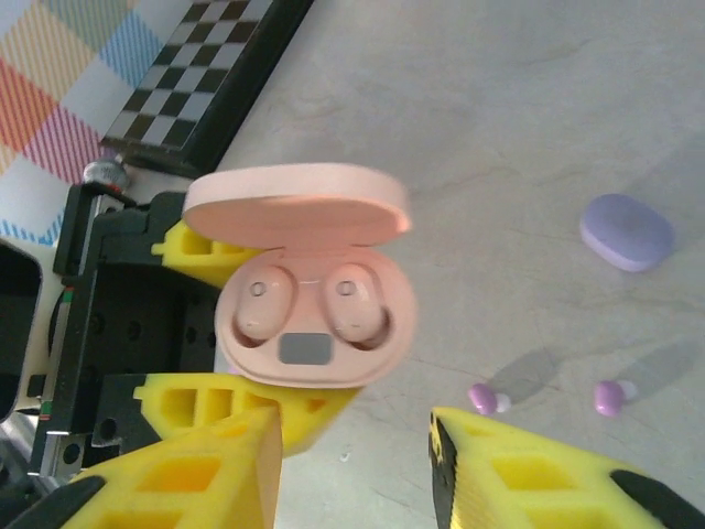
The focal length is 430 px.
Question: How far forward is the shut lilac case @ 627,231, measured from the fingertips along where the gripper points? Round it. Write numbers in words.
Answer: twenty centimetres

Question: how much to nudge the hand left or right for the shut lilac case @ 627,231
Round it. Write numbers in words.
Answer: right by nineteen centimetres

